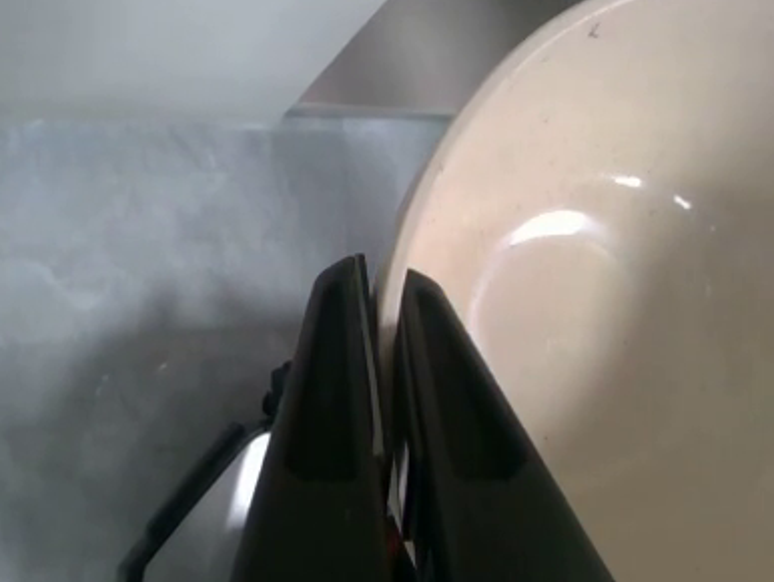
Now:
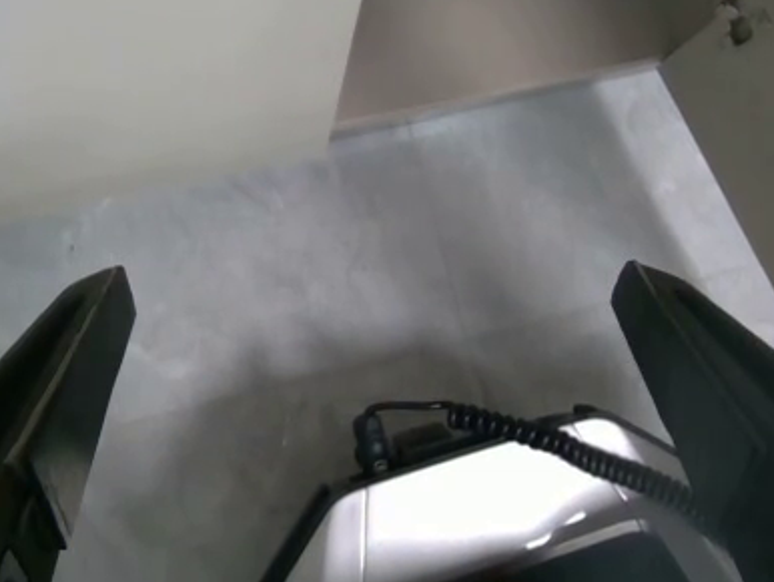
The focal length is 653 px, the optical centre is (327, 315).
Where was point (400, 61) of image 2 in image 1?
[356, 62]
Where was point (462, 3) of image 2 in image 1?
[416, 25]
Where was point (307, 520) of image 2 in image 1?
[218, 455]
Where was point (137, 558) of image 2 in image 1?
[13, 481]
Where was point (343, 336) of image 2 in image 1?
[250, 297]
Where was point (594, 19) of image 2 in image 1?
hidden
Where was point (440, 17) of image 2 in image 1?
[396, 32]
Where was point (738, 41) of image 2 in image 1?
hidden
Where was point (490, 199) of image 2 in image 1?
[396, 201]
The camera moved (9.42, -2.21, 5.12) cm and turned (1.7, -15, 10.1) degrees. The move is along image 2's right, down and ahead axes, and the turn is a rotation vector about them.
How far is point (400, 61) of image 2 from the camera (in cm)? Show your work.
Same point in image 1: (356, 62)
Lens distortion: small
With the camera's turn undone = (356, 62) rotated by (-1.7, 15, -10.1) degrees = (486, 58)
Parallax in x = 486 - 400 = 86 px
Pixels from centre = 486 - 327 = 159 px
Depth = (focal length * move right - pixels from centre * move ahead) / parallax = (653 * 9.42 - 159 * 5.12) / 86 = (6151.26 - 814.08) / 86 = 5337.18 / 86 = 62.1 cm
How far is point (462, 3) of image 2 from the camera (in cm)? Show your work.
Same point in image 1: (416, 25)
Lens distortion: small
With the camera's turn undone = (416, 25) rotated by (-1.7, 15, -10.1) degrees = (542, 4)
Parallax in x = 542 - 462 = 80 px
Pixels from centre = 542 - 327 = 215 px
Depth = (focal length * move right - pixels from centre * move ahead) / parallax = (653 * 9.42 - 215 * 5.12) / 80 = (6151.26 - 1100.8) / 80 = 5050.46 / 80 = 63.1 cm
